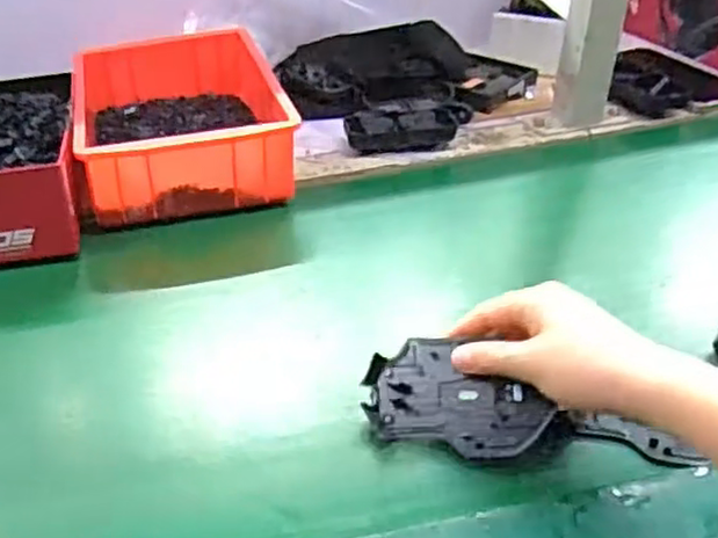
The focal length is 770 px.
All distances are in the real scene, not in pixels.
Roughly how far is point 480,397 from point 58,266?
38.8cm

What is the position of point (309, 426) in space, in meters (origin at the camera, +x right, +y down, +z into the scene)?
(-0.035, 0.107, 0.525)

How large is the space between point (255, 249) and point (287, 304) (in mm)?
94

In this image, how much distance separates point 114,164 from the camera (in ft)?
2.170

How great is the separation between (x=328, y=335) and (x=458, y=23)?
594 millimetres

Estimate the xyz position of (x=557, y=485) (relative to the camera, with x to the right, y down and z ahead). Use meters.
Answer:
(0.114, 0.129, 0.487)

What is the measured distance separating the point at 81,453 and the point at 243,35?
21.89 inches

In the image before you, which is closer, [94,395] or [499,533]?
[499,533]

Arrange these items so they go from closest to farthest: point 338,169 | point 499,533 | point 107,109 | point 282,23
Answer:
point 499,533
point 338,169
point 107,109
point 282,23

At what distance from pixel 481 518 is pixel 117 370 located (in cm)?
27.4

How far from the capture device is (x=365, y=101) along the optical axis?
873mm

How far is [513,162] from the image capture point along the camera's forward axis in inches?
31.93

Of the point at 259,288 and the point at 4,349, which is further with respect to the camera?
the point at 259,288

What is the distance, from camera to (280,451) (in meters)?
0.505

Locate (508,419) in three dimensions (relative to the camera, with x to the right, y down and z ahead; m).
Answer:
(0.089, 0.092, 0.498)

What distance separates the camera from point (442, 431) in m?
0.508

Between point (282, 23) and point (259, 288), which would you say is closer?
point (259, 288)

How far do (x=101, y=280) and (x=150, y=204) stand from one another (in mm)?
89

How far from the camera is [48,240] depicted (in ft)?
2.098

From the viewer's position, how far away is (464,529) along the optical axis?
45.4 cm

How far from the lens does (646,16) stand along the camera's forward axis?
1.084 meters

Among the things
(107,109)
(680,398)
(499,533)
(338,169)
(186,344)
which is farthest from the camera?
(107,109)

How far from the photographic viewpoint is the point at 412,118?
833 millimetres
